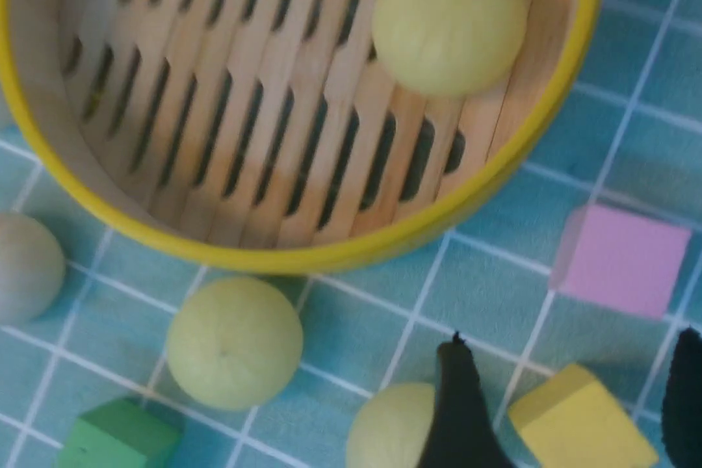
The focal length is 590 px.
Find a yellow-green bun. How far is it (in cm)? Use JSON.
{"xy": [448, 41], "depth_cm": 19.9}
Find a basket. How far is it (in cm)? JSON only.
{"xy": [220, 122], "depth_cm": 24.8}
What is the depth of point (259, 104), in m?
0.25
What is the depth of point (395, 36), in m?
0.21
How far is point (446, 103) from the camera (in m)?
0.23
